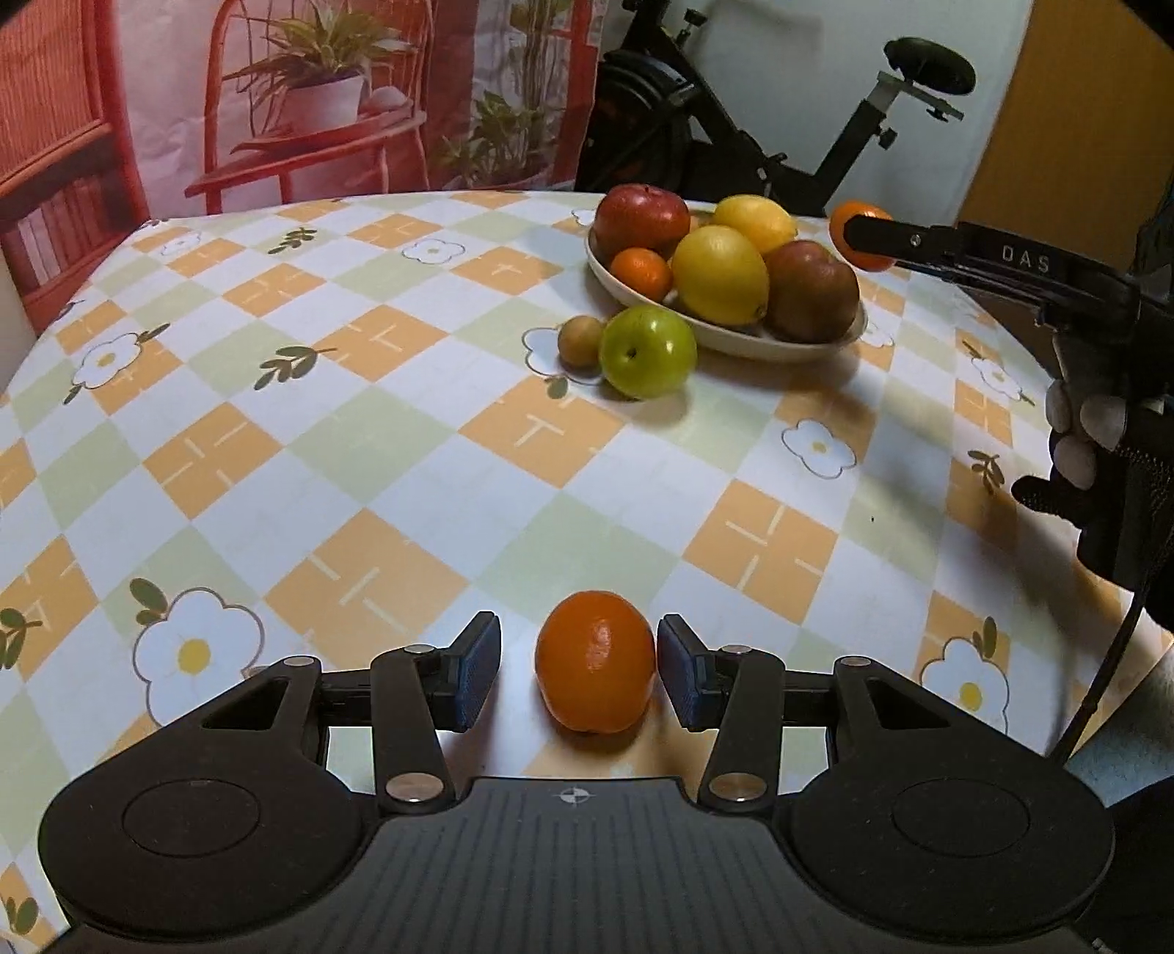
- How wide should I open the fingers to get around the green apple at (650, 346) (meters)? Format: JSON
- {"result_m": 0.045}
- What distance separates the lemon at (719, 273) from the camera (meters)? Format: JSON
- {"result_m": 0.275}
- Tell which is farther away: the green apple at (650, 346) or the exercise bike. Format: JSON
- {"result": "exercise bike"}
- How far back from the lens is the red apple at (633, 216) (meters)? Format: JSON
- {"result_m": 0.298}
